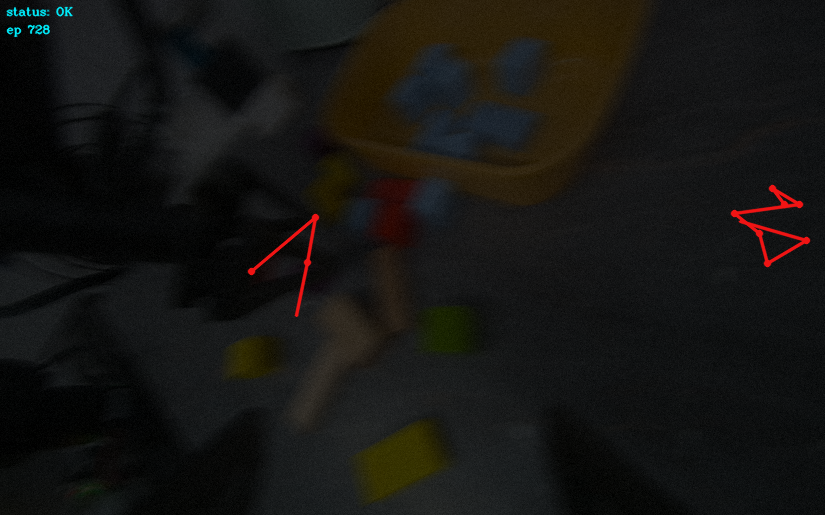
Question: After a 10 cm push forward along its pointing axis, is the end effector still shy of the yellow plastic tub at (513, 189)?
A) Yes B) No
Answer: A

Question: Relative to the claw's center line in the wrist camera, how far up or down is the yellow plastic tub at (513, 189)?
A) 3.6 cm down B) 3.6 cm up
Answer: B

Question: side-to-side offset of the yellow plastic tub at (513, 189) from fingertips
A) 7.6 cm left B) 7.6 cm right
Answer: B

